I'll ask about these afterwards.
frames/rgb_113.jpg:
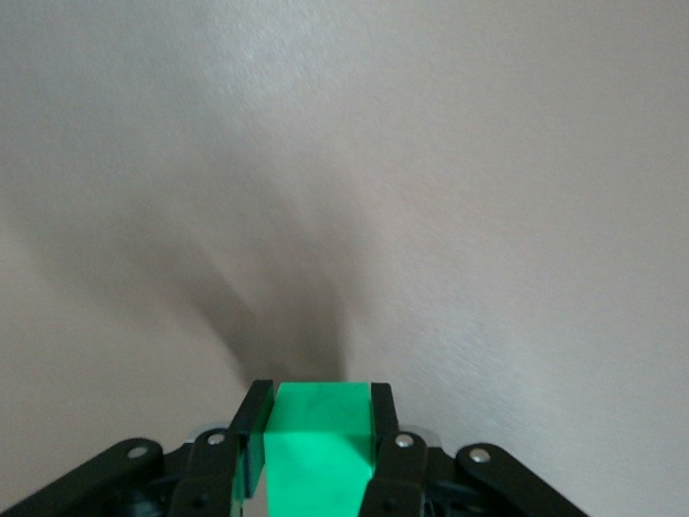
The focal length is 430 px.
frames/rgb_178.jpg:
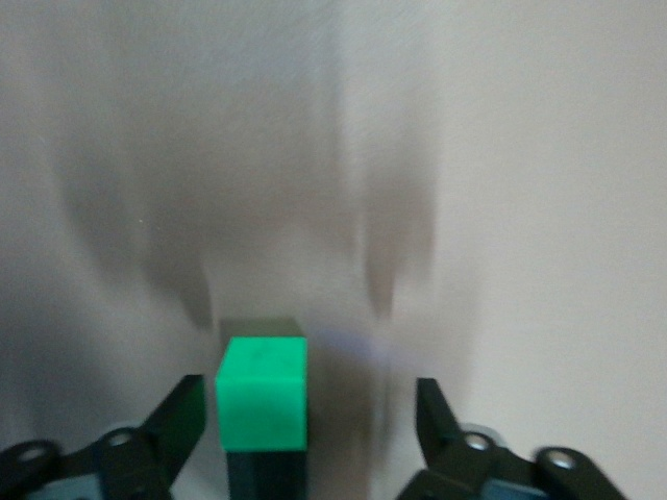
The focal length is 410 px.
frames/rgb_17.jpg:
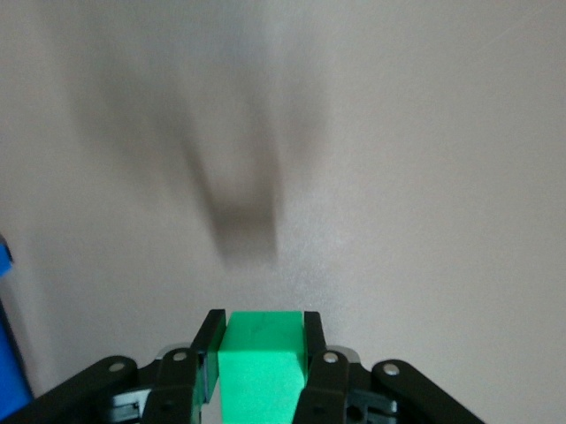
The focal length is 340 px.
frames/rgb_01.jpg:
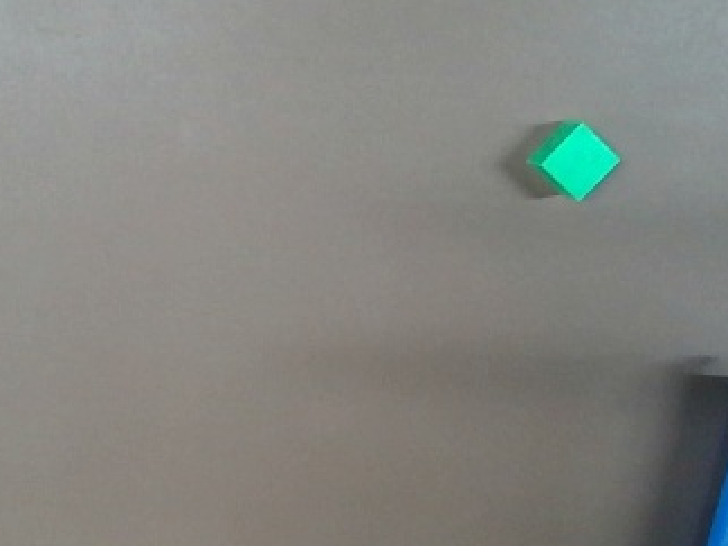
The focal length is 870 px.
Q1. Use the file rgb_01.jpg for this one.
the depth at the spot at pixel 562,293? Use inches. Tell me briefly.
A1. Somewhere near 23.7 inches.

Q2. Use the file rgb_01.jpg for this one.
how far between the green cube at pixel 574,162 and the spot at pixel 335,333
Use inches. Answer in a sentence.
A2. They're about 7.3 inches apart.

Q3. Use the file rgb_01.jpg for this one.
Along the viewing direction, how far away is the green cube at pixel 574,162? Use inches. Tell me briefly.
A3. Roughly 21.9 inches from the viewpoint.

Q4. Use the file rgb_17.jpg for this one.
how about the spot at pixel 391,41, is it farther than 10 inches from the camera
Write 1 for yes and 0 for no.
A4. 0

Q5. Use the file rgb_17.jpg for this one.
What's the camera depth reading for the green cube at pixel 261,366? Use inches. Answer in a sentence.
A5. The depth is 5.0 inches.

